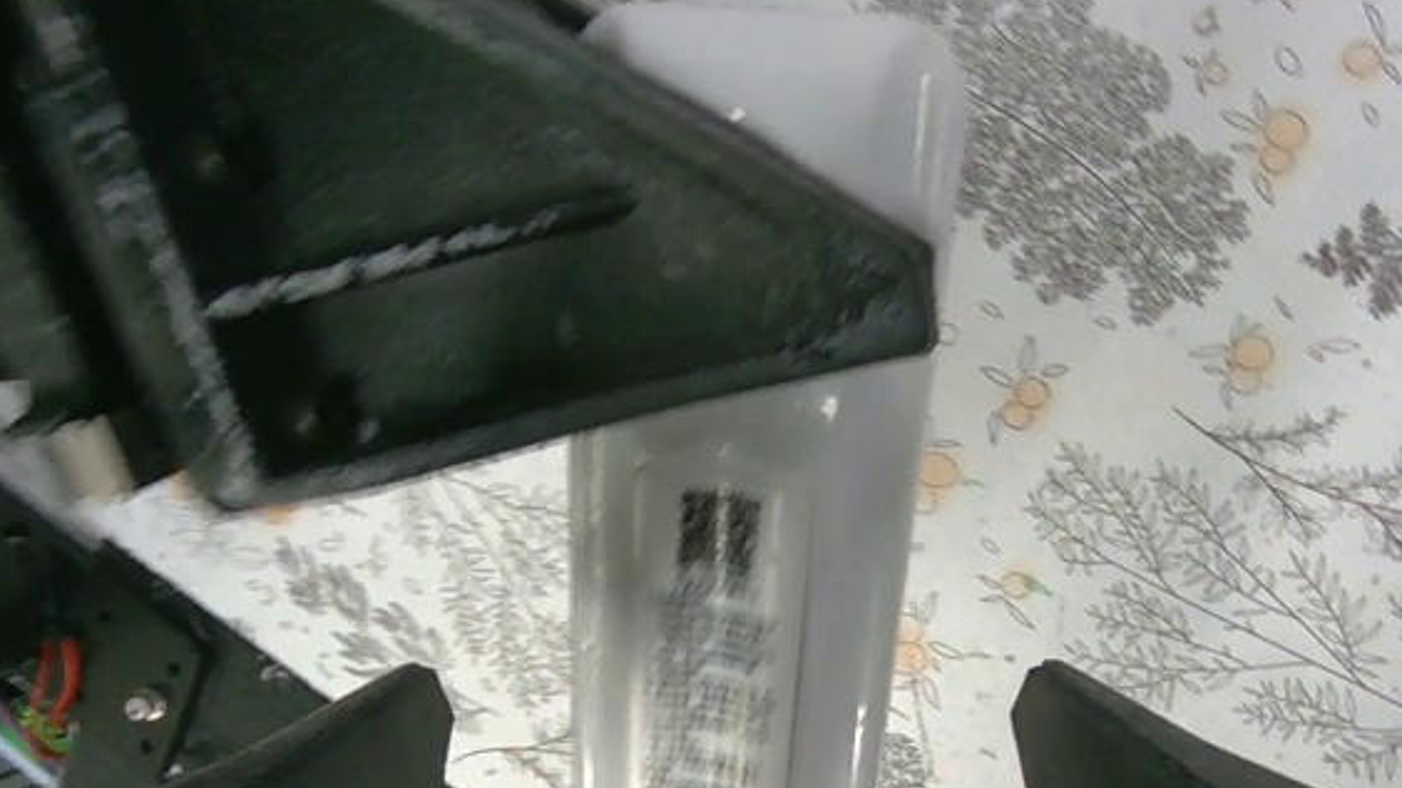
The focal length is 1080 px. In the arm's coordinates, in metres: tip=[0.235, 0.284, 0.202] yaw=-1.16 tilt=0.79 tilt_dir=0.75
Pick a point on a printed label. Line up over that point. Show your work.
Printed label: at (717, 545)
Going straight down, the gripper lands at: (731, 685)
Gap right in the image ≈ 0.000 m
Gap up in the image ≈ 0.020 m
Image right, in the arm's axes = (cos(yaw), sin(yaw)) = (cos(-1.16), sin(-1.16)) = (0.399, -0.917)
Image up, in the arm's axes = (-sin(yaw), cos(yaw)) = (0.917, 0.399)
Move = gap right · image right + gap up · image up = 0.000 · (0.399, -0.917) + 0.020 · (0.917, 0.399) = (0.018, 0.008) m
New position = tip + move = (0.235, 0.284) + (0.018, 0.008) = (0.253, 0.292) m
Distance to move = √(0.018² + 0.008²) = 0.01970 m
Lined up already (within 0.02 m)? 0.01970 < 0.02, so yes
